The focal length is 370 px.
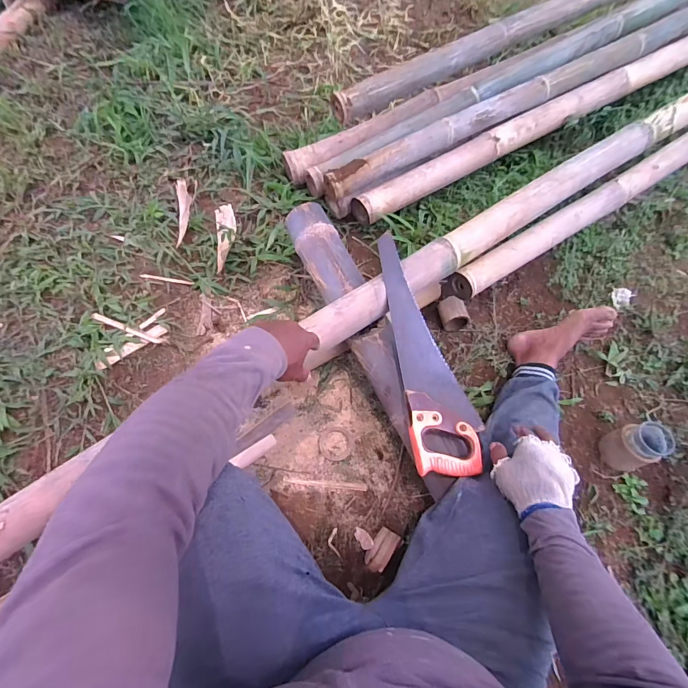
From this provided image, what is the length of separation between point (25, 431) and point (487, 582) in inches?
33.21

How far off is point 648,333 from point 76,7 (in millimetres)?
2080

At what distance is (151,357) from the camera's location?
80.9 cm

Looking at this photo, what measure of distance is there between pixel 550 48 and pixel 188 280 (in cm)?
129.8

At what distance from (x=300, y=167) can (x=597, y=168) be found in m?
0.721

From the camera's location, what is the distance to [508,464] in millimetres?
549

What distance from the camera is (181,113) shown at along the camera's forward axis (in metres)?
1.125

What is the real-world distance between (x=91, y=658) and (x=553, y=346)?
0.881 metres

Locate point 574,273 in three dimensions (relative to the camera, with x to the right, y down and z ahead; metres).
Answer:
(0.608, -0.183, 1.007)

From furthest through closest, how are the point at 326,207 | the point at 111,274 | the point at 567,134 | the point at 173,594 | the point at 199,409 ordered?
the point at 567,134
the point at 326,207
the point at 111,274
the point at 199,409
the point at 173,594

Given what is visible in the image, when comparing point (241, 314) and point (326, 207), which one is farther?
point (326, 207)

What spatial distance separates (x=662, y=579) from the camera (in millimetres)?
684

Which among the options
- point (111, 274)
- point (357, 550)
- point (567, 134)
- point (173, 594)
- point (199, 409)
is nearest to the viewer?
point (173, 594)

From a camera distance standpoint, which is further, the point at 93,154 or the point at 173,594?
the point at 93,154

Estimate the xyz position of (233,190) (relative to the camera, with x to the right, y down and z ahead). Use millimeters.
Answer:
(-306, -421, 1043)

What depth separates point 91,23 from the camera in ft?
4.382

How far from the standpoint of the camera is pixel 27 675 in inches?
6.52

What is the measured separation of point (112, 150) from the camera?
107.2 cm

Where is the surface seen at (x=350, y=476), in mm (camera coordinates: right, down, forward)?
(12, 266, 739)

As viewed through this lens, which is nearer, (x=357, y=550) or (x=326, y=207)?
(x=357, y=550)

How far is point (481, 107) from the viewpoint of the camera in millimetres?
1035

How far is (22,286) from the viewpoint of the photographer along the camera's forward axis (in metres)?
0.837

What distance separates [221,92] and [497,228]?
3.386ft
